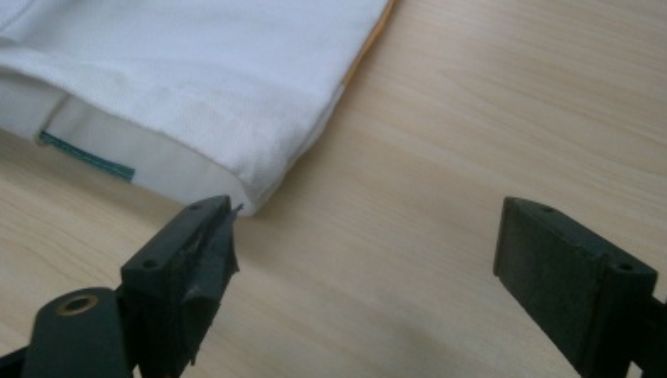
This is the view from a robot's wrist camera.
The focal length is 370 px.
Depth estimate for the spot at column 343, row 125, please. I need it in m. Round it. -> Approximately 0.18 m.
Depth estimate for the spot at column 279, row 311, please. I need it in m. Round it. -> Approximately 0.13 m.
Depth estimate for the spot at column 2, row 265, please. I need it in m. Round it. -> Approximately 0.13 m.
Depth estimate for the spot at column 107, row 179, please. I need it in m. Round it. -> Approximately 0.16 m.
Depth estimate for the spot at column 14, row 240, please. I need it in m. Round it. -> Approximately 0.14 m.
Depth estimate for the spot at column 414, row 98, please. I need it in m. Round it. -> Approximately 0.19 m.
